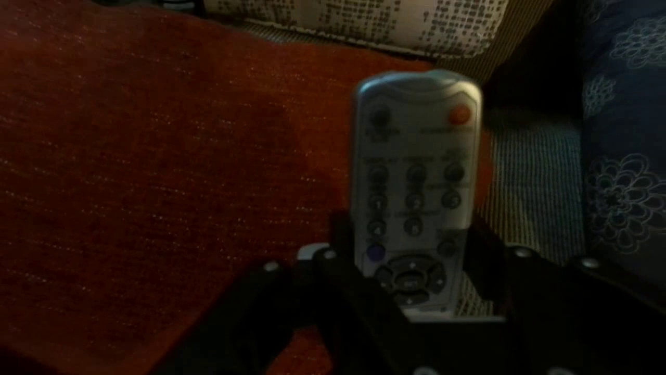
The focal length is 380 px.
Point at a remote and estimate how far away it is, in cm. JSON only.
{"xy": [417, 108], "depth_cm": 13.1}
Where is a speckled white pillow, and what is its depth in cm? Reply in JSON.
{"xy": [426, 27], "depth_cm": 42.8}
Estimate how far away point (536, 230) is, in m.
0.430
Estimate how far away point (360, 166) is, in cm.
13.7
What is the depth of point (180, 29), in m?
0.353
